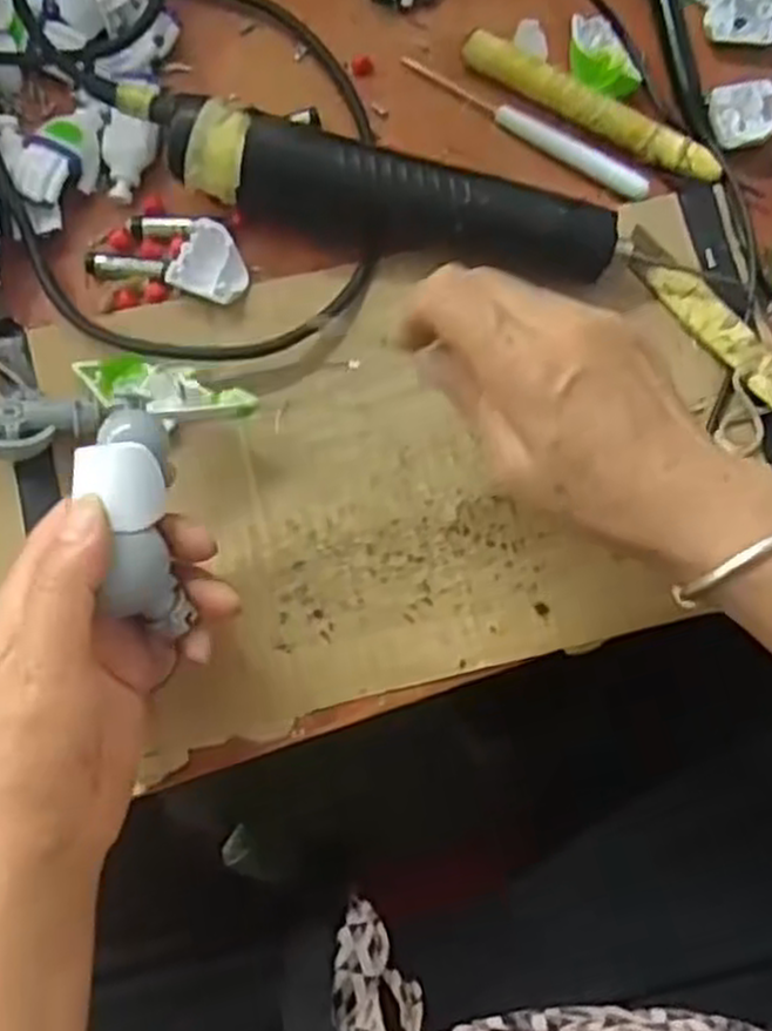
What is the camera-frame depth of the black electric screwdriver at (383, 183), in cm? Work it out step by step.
Edge pixels: (160, 142), (610, 265)
Physical size across the view: about 20.4 cm
Size in pixels = sqrt((610 - 160)^2 + (265 - 142)^2) = 467 px
Focal length: about 910 px
Depth = focal length * physical size / size in pixels = 910 * 20.4 / 467 = 39.8 cm
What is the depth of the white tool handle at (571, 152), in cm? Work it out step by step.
Edge pixels: (494, 111), (649, 194)
Physical size across the view: about 8.2 cm
Size in pixels = sqrt((649 - 494)^2 + (194 - 111)^2) = 176 px
Depth = focal length * physical size / size in pixels = 910 * 8.2 / 176 = 42.4 cm
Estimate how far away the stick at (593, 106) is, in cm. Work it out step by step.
Edge pixels: (465, 42), (720, 179)
Physical size across the view: about 13.5 cm
Size in pixels = sqrt((720 - 465)^2 + (179 - 42)^2) = 289 px
Depth = focal length * physical size / size in pixels = 910 * 13.5 / 289 = 42.5 cm
